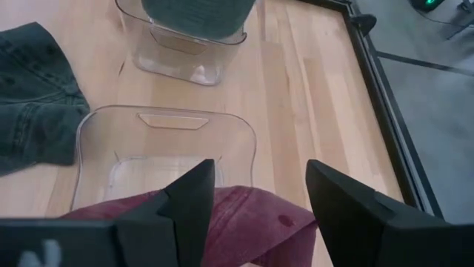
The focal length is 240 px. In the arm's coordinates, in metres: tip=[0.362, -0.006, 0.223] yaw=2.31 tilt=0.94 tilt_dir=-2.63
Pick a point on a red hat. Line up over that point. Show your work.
Red hat: pixel (244, 222)
Where the gripper would land: (232, 201)
Error right in the image ≈ 0.006 m
Error up in the image ≈ -0.013 m
Image right, in the arm's axes = (cos(yaw), sin(yaw)) = (cos(2.31), sin(2.31)) = (-0.674, 0.739)
Image up, in the arm's axes = (-sin(yaw), cos(yaw)) = (-0.739, -0.674)
Move = error right * image right + error up * image up = 0.006 * (-0.674, 0.739) + (-0.013) * (-0.739, -0.674) = (0.006, 0.013) m
New position = tip + move = (0.362, -0.006) + (0.006, 0.013) = (0.368, 0.007) m
Distance to move = sqrt(0.006^2 + 0.013^2) = 0.014 m
Already lined up (within 0.02 m)? 0.014 < 0.02, so yes
